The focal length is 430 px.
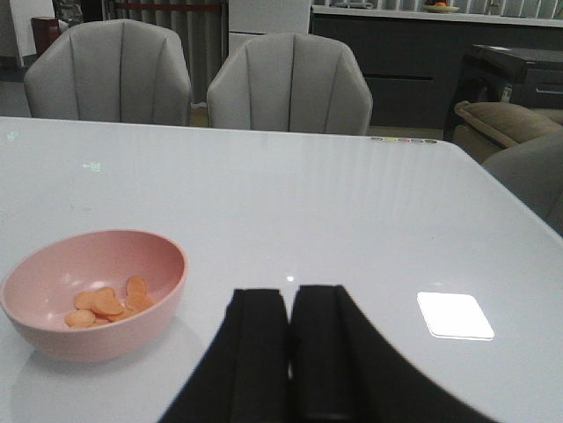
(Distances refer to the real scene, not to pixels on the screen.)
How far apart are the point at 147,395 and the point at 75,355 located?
57 millimetres

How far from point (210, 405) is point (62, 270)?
1.082 feet

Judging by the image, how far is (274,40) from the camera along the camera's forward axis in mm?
1309

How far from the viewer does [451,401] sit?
69 millimetres

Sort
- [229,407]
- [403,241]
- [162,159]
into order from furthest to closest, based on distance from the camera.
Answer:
[162,159], [403,241], [229,407]

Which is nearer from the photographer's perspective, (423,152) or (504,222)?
(504,222)

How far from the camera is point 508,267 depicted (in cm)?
48.9

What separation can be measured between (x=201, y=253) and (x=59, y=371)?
187 millimetres

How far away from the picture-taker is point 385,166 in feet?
2.494

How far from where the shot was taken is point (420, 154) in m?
0.828

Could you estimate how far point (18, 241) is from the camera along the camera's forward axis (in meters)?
0.482

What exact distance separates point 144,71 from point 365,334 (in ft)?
4.484

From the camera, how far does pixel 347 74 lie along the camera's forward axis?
123.5 cm

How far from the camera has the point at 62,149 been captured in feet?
2.478

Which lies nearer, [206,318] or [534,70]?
[206,318]

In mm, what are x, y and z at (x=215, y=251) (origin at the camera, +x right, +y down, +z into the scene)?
(-70, 56, 482)

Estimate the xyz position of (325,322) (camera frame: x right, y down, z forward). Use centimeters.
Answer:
(1.0, 2.6, 9.2)

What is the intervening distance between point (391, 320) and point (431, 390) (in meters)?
0.342

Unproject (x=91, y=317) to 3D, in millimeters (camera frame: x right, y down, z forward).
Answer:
(-152, 94, 355)

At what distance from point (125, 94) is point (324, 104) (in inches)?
24.42

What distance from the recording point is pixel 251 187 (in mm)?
648

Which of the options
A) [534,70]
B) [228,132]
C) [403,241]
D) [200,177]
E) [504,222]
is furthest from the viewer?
[534,70]
